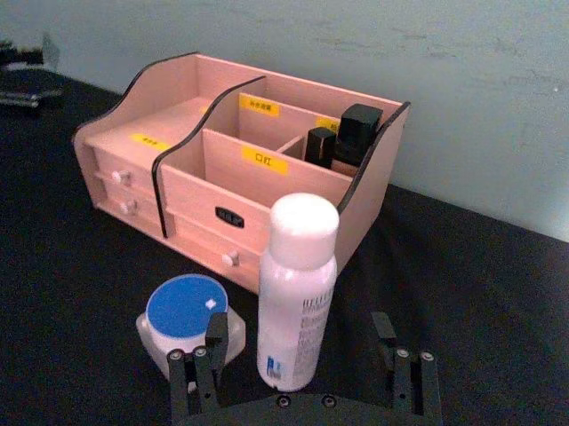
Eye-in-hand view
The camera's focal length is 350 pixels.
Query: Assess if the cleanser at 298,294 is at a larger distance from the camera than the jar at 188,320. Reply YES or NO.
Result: NO
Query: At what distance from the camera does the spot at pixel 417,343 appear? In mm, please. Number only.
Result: 284
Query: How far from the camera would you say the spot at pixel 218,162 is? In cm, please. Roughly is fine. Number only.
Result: 35
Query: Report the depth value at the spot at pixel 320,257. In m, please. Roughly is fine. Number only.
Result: 0.17
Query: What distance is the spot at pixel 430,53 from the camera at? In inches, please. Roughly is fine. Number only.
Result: 15
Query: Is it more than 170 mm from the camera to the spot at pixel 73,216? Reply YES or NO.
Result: YES
